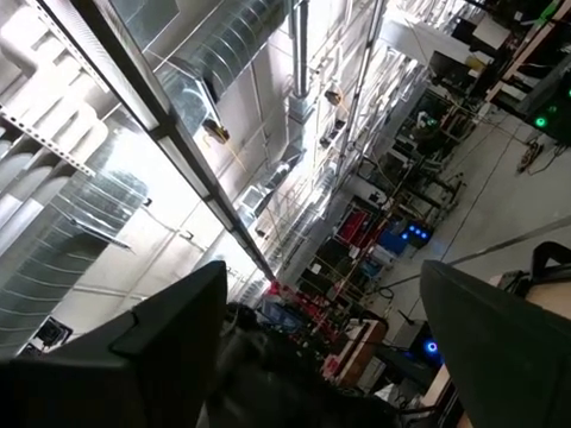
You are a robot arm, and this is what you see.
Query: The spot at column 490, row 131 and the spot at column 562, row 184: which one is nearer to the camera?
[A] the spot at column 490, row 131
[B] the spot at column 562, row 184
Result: B
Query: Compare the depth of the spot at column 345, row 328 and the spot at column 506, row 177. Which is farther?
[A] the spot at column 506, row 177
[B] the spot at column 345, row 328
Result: A
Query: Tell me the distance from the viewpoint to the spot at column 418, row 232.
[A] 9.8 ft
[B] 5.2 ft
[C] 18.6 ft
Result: C
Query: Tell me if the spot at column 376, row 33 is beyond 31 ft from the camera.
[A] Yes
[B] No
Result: B
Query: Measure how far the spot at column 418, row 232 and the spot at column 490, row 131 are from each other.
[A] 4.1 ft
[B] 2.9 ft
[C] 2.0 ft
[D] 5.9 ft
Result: D
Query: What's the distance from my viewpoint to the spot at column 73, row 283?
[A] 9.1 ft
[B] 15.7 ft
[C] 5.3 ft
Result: A
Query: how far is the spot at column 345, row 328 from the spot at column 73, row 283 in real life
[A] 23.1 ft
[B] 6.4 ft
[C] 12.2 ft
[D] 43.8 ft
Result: B
